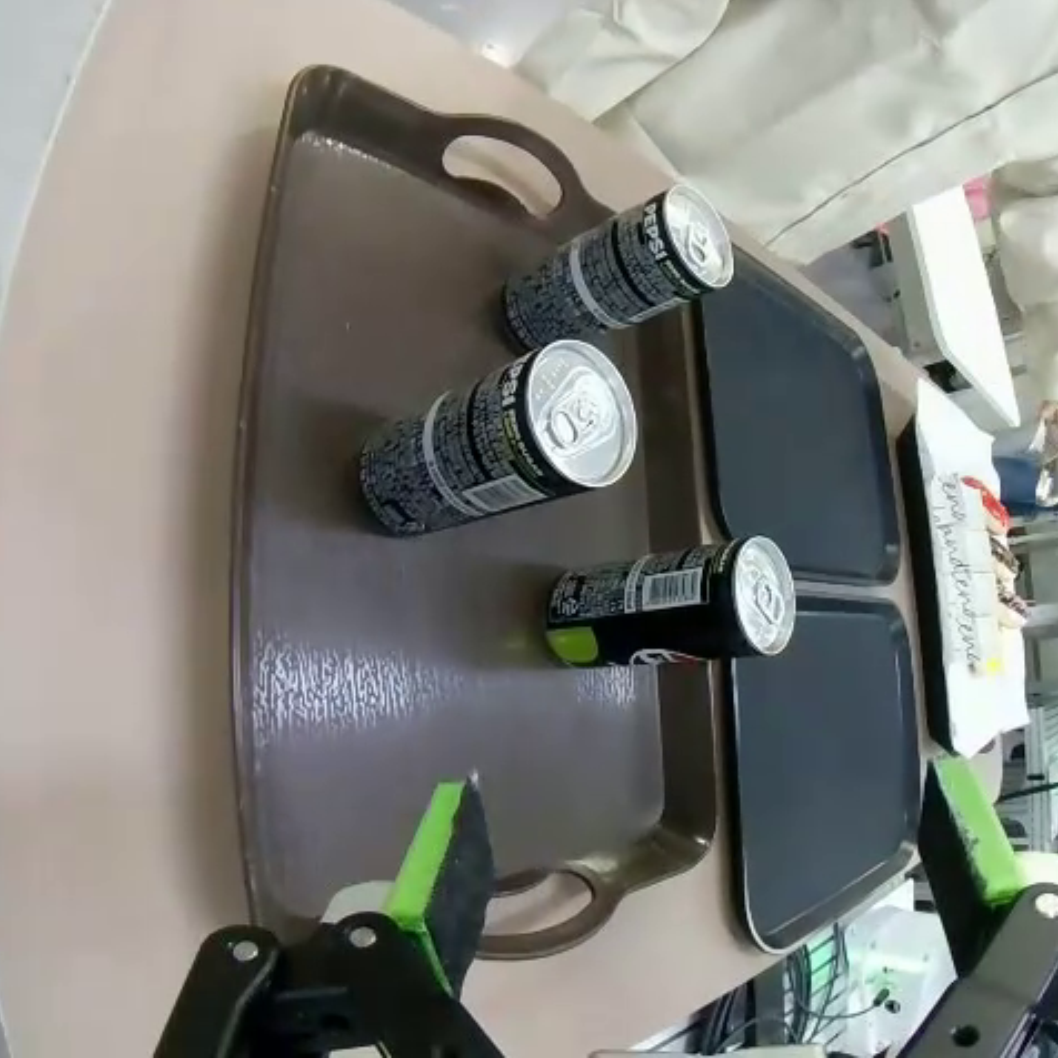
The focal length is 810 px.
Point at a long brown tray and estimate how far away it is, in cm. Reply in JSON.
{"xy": [394, 674], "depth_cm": 32.8}
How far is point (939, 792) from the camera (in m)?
0.114
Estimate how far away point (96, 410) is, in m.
0.243
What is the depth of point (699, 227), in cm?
35.3
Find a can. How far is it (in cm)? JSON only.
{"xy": [543, 430], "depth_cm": 25.5}
